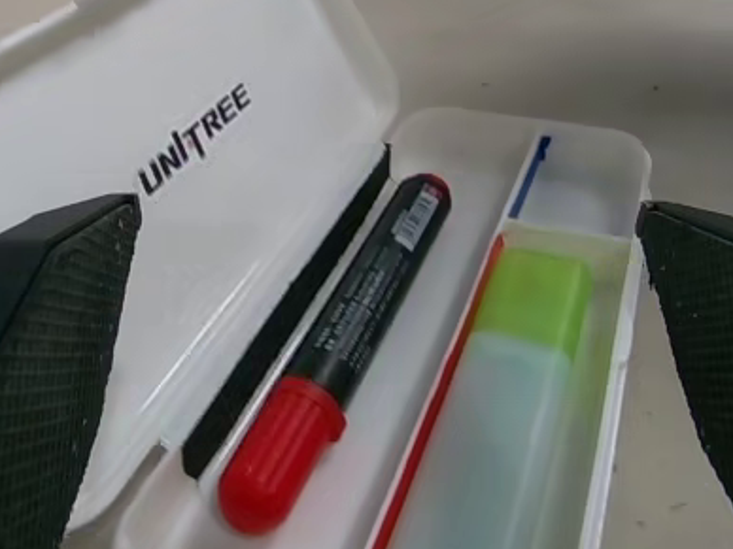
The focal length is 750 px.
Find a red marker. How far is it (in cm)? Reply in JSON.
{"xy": [301, 417], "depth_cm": 17.9}
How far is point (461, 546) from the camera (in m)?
0.159
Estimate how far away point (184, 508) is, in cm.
17.2
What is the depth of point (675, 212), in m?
0.096
